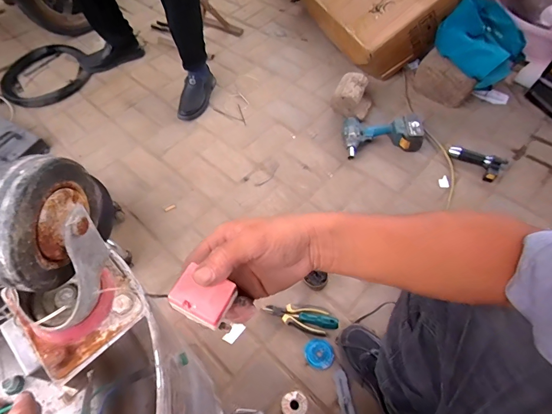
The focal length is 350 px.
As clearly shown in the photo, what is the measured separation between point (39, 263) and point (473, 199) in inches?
44.98

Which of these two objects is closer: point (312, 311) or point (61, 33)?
point (312, 311)

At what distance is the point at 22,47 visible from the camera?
4.845 ft

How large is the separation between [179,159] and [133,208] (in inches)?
8.81

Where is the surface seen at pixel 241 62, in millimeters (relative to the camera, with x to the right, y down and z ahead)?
(-140, -585, 1392)

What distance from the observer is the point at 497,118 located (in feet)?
3.932

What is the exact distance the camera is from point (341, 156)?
1.122m

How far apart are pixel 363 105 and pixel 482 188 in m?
0.450

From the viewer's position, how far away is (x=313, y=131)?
1198mm

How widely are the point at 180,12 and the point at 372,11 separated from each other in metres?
0.654

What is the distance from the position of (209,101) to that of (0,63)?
98.9 cm

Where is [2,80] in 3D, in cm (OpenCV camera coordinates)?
(-110.8, -51.0, 134.0)

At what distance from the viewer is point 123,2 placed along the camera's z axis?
167.4 centimetres

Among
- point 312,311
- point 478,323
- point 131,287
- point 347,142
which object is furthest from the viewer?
point 347,142

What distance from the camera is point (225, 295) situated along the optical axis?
26.2 centimetres

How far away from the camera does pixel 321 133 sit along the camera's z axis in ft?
3.923

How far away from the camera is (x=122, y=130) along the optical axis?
1216mm

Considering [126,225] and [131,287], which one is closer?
[131,287]

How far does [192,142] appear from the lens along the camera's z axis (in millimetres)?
1184

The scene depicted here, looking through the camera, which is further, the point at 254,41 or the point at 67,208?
the point at 254,41

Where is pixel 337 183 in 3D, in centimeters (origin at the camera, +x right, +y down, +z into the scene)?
(18.8, -7.3, 108.6)

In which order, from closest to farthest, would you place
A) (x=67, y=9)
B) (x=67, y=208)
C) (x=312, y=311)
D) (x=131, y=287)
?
(x=67, y=208)
(x=131, y=287)
(x=312, y=311)
(x=67, y=9)

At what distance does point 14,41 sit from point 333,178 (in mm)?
1603
